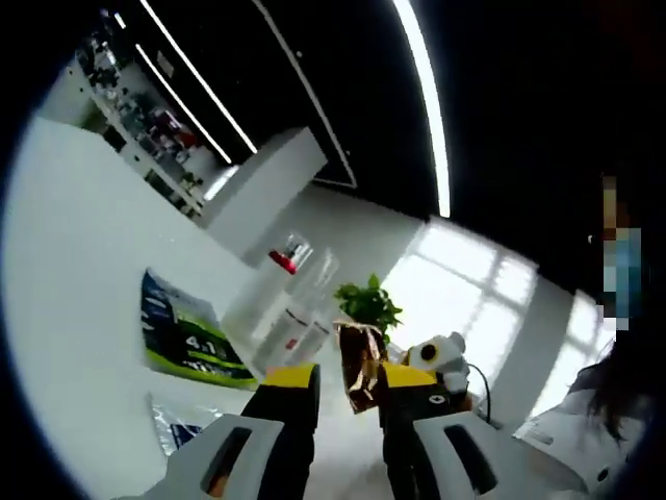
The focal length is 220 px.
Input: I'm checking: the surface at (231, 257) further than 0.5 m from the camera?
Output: yes
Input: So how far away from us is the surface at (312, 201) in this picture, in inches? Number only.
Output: 154.6
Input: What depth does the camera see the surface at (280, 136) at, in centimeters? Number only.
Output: 288.8
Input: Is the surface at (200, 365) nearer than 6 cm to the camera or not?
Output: no
